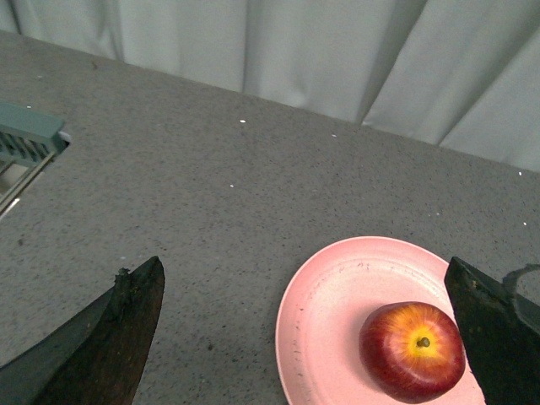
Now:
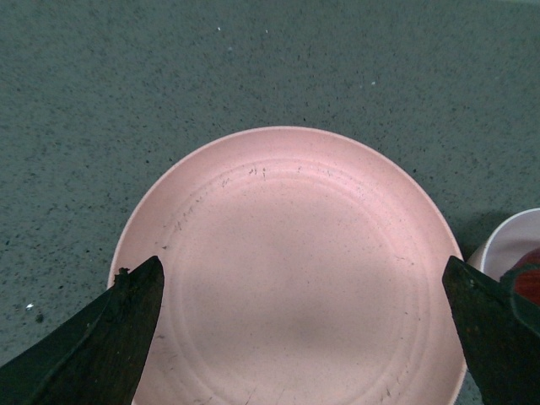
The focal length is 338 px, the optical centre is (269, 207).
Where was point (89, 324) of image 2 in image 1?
on the gripper
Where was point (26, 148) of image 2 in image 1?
[198, 221]
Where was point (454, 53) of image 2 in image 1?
[493, 201]
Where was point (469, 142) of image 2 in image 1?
[509, 268]
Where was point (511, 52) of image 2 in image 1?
[534, 207]
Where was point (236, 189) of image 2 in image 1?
[349, 276]
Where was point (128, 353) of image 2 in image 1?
on the gripper
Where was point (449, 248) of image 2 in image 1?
hidden
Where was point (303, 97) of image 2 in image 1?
[389, 216]
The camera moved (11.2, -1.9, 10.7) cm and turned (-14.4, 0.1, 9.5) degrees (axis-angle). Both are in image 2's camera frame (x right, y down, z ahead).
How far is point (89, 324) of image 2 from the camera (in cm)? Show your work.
Same point in image 1: it moves with the camera, so can't triangulate
Estimated depth ≈ 7.1 cm
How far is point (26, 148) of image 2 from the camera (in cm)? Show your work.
Same point in image 1: (198, 221)
Lens distortion: small
Without the rotation = (198, 221) rotated by (14.4, -0.1, -9.5) degrees = (192, 147)
Shift in x = 192 - 26 = 166 px
Pixels from centre = 192 - 269 = -77 px
Depth = (focal length × move right - pixels from centre × move ahead) / shift = (338 × 11.2 - (-77) × 10.7) / 166 = (3785.6 - (-823.9)) / 166 = 4609.5 / 166 = 27.8 cm
